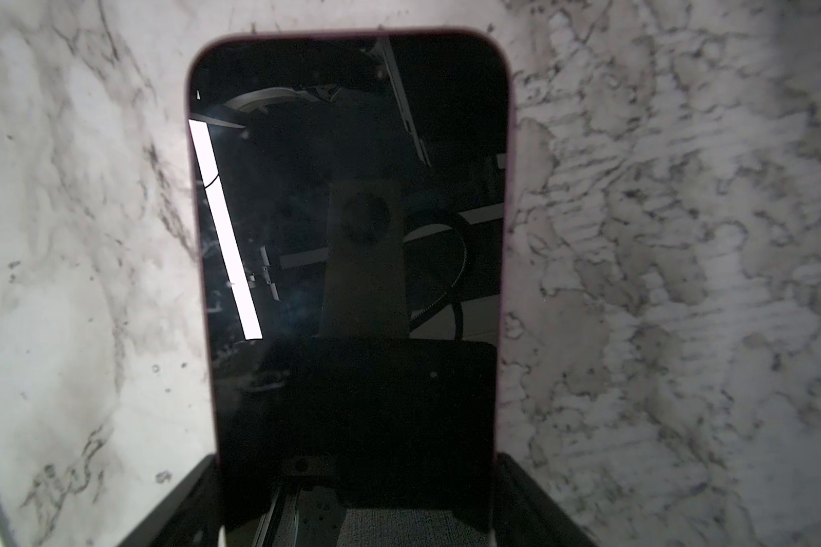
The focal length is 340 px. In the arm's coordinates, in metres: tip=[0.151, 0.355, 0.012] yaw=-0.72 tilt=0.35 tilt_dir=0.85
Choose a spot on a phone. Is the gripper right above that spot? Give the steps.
Phone: at (348, 251)
Going straight down, the gripper lands at: (355, 471)
Gap right in the image ≈ -0.002 m
Gap up in the image ≈ 0.058 m
Image right, in the arm's axes = (cos(yaw), sin(yaw)) = (cos(-0.72), sin(-0.72)) = (0.752, -0.659)
Image up, in the arm's axes = (-sin(yaw), cos(yaw)) = (0.659, 0.752)
Move = gap right * image right + gap up * image up = -0.002 * (0.752, -0.659) + 0.058 * (0.659, 0.752) = (0.037, 0.045) m
Target = tip + move = (0.151, 0.355) + (0.037, 0.045) = (0.188, 0.400) m
Distance to move = sqrt(0.037^2 + 0.045^2) = 0.058 m
Lined up (within 0.02 m)? 0.058 >= 0.02, so no
